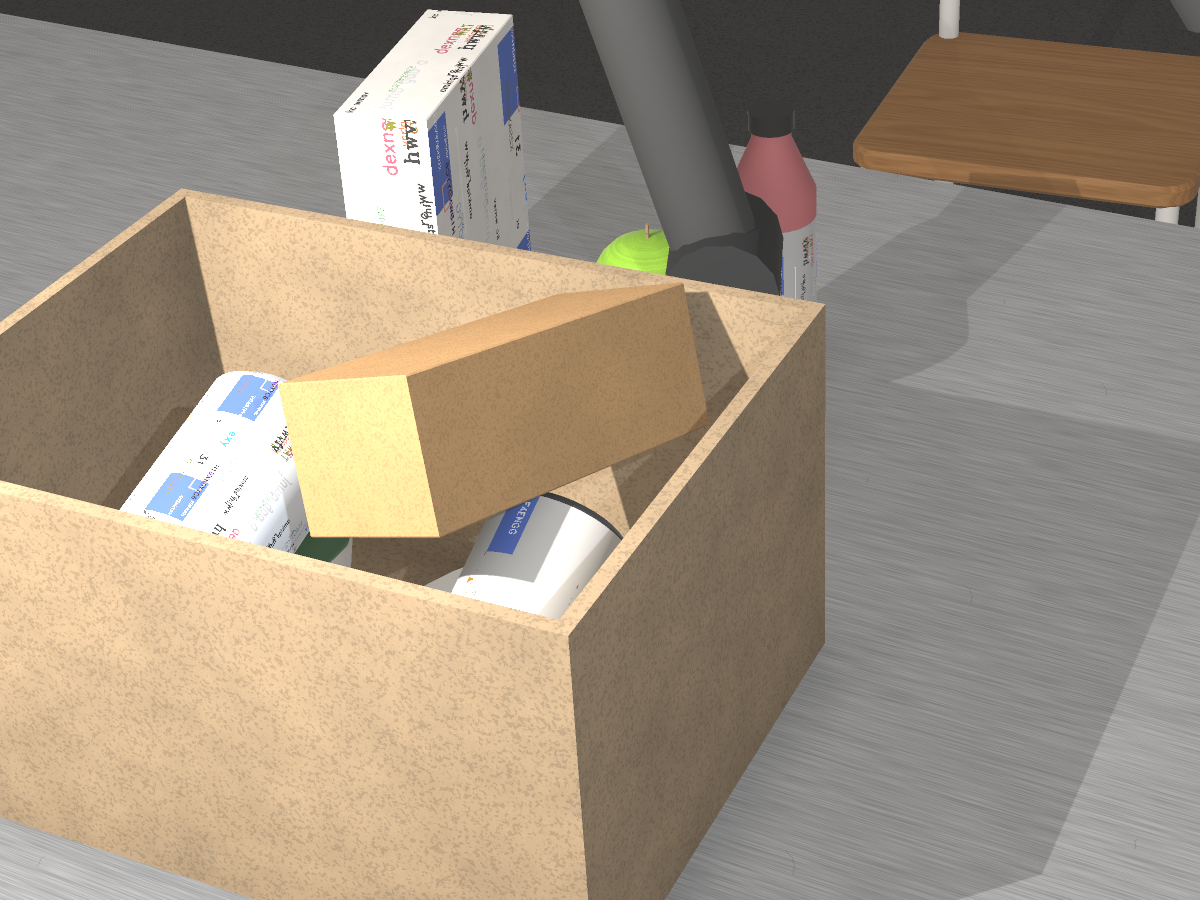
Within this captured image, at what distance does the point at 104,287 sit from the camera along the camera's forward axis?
1250 mm

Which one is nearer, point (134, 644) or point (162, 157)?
point (134, 644)

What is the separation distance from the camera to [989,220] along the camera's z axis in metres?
1.699

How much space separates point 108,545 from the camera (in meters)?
1.034

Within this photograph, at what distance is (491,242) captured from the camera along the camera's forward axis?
1.546 meters

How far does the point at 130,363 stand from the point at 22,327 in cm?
10.3

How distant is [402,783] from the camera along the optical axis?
102.9cm

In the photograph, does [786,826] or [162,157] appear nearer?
[786,826]

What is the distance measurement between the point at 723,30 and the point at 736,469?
3.457 metres

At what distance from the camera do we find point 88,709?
1.105m

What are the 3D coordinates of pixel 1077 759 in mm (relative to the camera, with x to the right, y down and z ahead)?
(251, 163, 1182)

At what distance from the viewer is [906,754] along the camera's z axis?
3.912 ft

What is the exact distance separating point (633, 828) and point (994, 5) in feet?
12.005

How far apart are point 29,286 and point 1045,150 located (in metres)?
1.556

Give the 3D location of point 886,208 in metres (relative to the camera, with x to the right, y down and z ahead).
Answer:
(0.220, -0.185, 1.725)

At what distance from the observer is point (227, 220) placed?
4.259 ft
